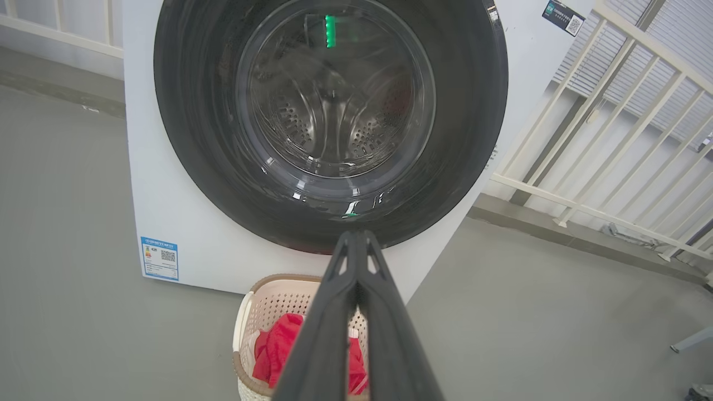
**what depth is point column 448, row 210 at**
47.7 centimeters.

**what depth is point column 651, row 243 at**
167.5 centimeters.

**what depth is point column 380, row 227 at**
50.5 centimeters.

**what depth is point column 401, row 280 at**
58.3 centimeters.

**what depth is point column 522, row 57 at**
36.4 centimeters.

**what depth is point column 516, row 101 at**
39.7 centimeters.

